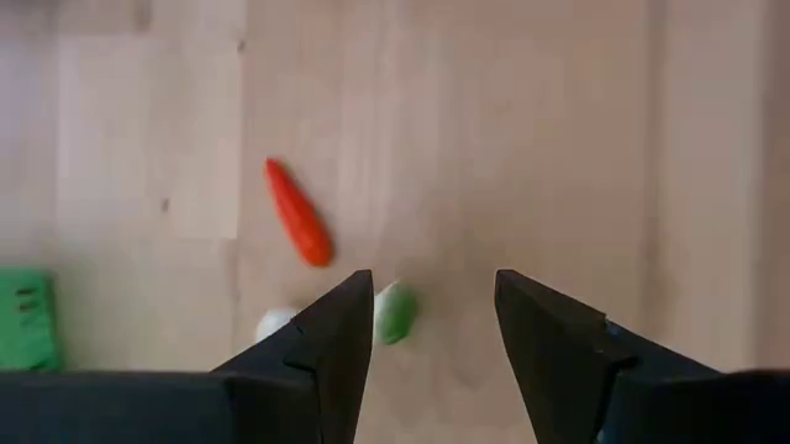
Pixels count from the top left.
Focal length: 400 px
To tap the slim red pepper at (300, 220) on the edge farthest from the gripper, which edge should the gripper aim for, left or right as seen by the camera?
left
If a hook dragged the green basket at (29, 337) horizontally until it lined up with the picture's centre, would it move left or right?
right
